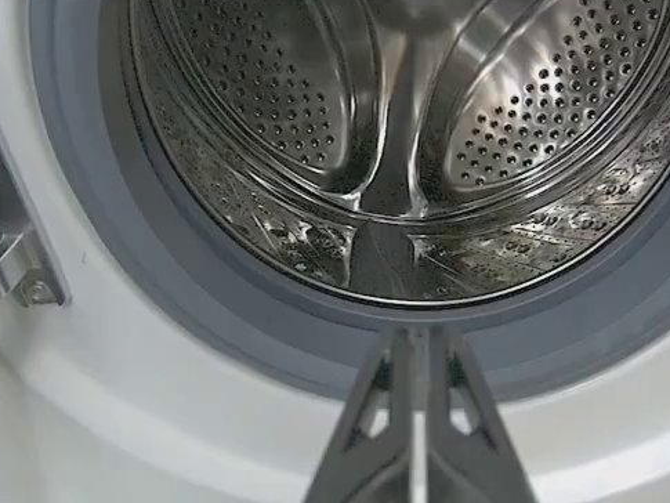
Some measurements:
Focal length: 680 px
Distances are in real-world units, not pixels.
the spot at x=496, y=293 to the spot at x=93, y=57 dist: 267mm
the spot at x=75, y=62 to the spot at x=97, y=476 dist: 240mm
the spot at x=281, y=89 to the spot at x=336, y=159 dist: 88mm
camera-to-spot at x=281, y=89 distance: 703mm
